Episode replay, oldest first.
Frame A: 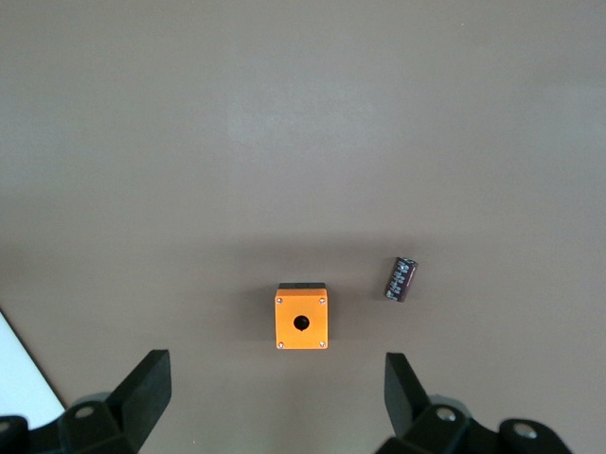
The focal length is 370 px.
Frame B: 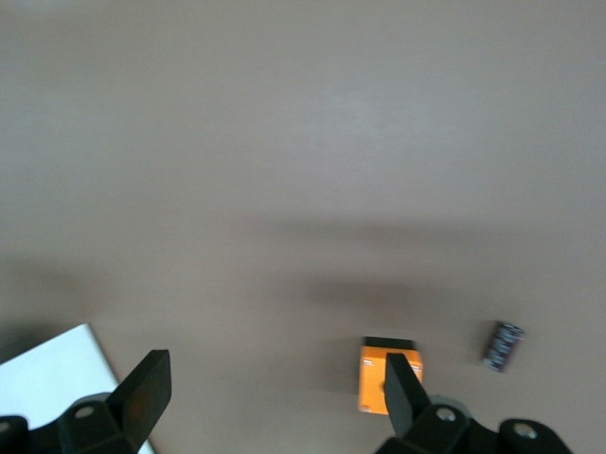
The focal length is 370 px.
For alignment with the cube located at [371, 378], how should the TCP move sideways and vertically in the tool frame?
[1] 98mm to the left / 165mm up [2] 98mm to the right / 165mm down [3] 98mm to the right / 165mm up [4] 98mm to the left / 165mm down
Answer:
2
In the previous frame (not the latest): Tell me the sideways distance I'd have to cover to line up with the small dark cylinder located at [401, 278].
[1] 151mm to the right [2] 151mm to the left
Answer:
1
